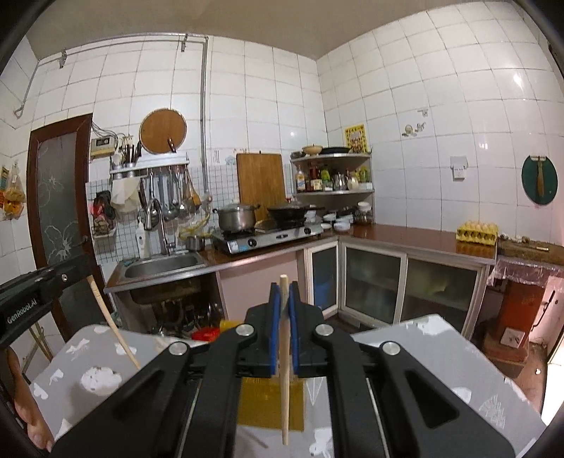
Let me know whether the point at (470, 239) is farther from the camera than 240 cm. Nope.
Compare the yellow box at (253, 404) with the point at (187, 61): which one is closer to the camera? yellow box at (253, 404)
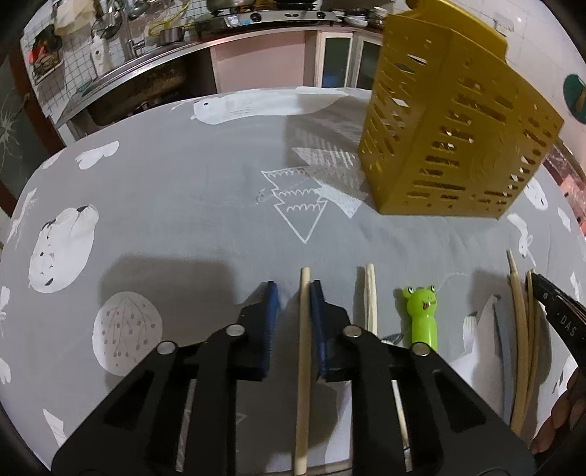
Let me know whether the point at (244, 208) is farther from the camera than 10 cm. Yep.
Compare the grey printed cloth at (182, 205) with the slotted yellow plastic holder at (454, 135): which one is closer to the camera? slotted yellow plastic holder
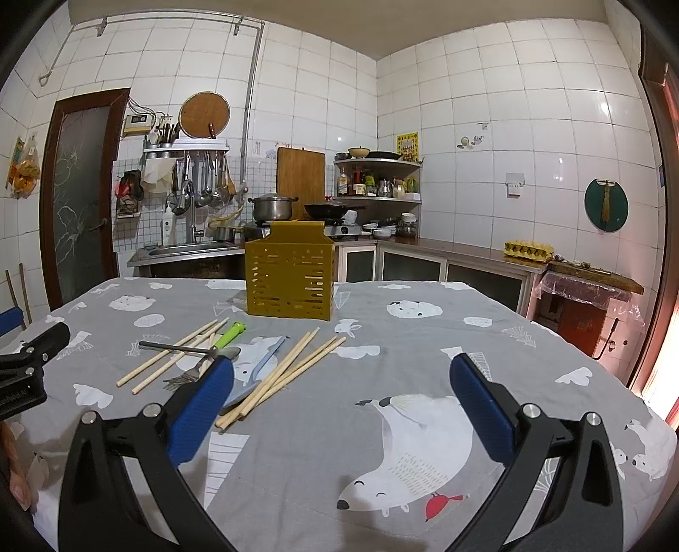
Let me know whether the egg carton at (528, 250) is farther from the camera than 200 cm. Nope.
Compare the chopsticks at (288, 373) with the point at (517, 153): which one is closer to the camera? chopsticks at (288, 373)
